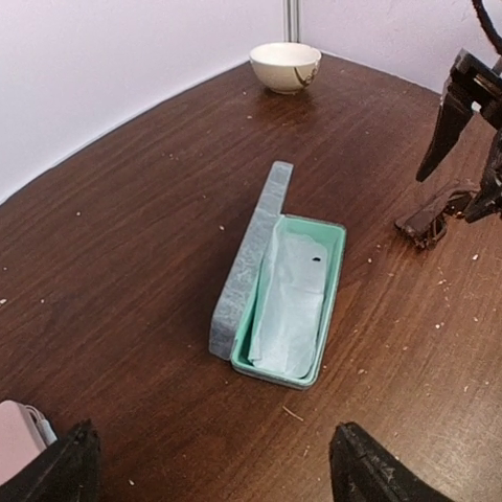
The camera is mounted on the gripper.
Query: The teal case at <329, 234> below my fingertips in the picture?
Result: No
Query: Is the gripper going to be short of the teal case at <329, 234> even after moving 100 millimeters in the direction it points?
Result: Yes
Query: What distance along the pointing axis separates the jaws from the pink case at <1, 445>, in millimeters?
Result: Roughly 69 millimeters
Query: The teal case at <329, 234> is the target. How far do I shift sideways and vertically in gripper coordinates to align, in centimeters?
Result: Right: 10.9 centimeters; down: 2.4 centimeters
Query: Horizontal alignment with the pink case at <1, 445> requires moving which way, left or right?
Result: Left
